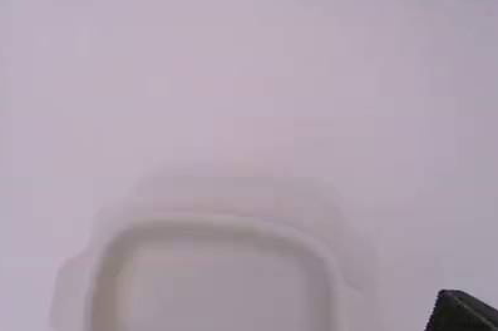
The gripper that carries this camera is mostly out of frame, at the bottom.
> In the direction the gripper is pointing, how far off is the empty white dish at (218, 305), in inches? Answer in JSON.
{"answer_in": 9.1}
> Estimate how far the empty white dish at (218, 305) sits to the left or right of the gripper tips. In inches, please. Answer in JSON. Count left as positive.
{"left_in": -0.7}
